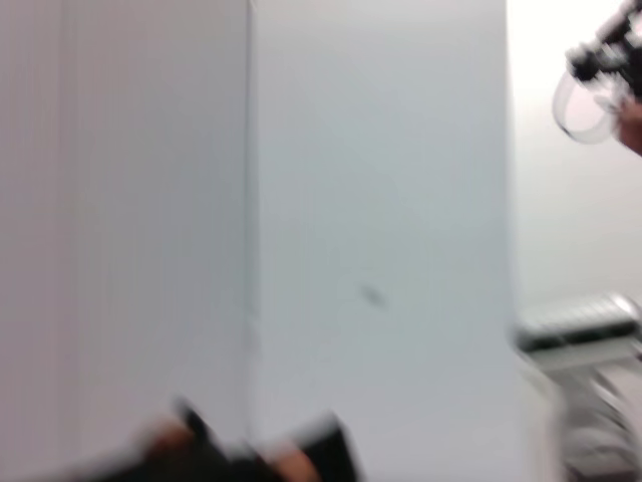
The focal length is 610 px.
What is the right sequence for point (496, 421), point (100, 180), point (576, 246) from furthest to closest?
point (576, 246) > point (496, 421) > point (100, 180)

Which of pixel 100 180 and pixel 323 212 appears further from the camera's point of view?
pixel 323 212

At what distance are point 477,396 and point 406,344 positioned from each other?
0.115m

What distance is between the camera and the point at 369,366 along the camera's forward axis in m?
0.871

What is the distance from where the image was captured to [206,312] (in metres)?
0.818

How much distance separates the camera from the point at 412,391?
853 millimetres

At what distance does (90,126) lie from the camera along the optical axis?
61.9 cm

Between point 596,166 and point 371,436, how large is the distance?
96.2cm

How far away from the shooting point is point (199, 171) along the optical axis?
0.799 m

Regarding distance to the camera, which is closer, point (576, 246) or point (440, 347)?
point (440, 347)

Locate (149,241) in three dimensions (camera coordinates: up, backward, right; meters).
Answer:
(0.003, -0.707, -0.190)

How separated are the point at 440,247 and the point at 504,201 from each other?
0.105 m

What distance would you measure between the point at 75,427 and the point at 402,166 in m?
0.531

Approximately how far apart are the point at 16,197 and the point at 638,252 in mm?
1361

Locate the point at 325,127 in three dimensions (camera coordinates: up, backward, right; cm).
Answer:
(17.1, -89.3, 1.6)

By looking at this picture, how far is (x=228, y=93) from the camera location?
2.839 feet

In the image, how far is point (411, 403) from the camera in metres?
0.852

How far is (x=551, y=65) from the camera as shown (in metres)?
1.483

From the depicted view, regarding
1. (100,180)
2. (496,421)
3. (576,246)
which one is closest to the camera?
(100,180)

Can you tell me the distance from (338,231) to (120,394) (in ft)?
1.236

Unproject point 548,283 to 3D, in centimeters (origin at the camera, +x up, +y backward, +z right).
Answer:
(-9.6, -148.2, 56.3)

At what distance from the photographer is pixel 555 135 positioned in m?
1.487

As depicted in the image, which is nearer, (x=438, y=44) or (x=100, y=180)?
(x=100, y=180)
